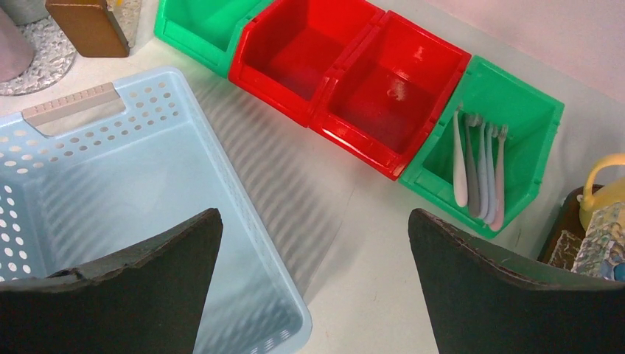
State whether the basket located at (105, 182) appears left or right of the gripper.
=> left
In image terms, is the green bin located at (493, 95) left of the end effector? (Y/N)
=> N
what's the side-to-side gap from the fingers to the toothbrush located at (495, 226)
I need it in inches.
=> 7.2in right
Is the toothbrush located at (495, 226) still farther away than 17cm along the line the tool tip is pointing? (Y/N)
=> N
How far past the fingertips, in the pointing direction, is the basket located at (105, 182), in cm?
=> 13.5cm
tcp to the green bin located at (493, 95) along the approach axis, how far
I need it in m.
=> 0.254m
